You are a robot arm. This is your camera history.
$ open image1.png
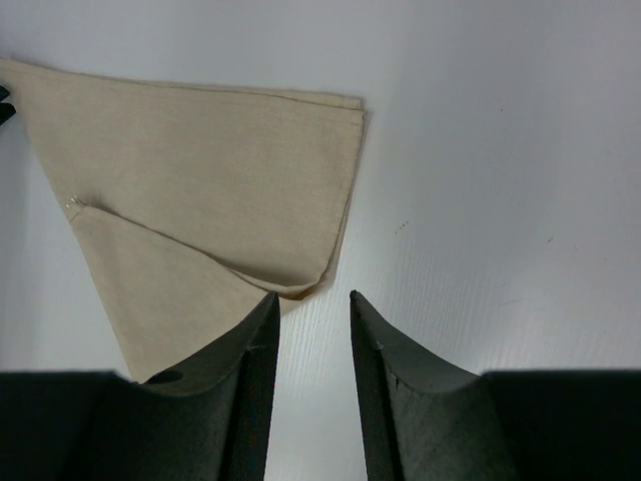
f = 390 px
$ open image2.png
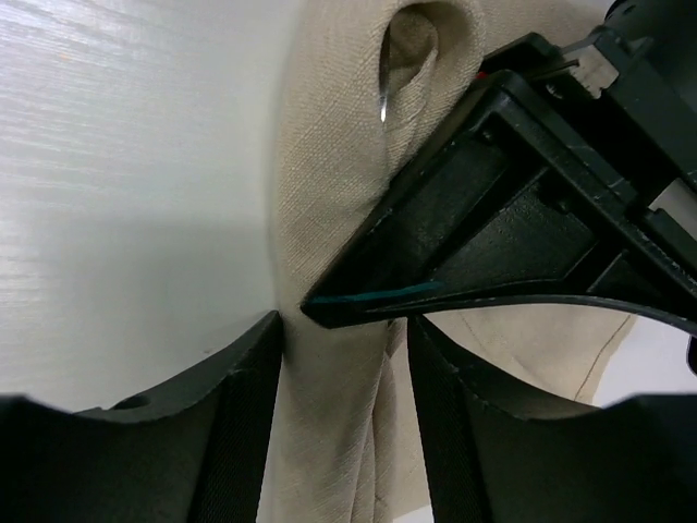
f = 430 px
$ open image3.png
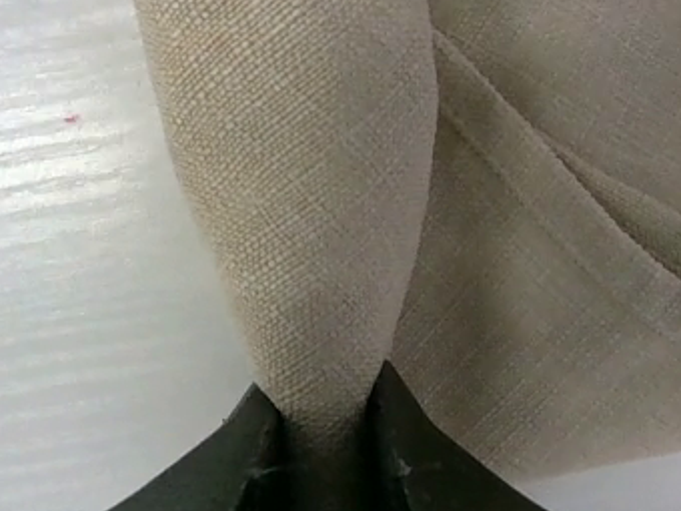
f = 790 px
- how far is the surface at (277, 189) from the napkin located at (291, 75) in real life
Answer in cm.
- About 1.6 cm
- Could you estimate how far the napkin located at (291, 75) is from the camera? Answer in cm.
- About 10.3 cm
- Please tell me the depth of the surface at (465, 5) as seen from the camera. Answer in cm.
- About 13.3 cm
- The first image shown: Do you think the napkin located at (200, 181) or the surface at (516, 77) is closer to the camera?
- The surface at (516, 77)
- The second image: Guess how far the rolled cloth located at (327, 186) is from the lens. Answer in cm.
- About 12.7 cm
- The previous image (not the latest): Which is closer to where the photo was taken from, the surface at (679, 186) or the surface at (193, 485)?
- The surface at (193, 485)
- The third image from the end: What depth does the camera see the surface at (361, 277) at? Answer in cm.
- About 33.4 cm
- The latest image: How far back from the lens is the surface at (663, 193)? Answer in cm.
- About 15.2 cm
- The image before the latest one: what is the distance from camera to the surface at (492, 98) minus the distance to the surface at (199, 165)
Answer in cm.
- About -2.6 cm
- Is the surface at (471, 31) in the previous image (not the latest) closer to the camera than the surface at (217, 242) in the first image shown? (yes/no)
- Yes
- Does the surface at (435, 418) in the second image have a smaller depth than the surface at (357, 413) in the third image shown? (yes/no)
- Yes
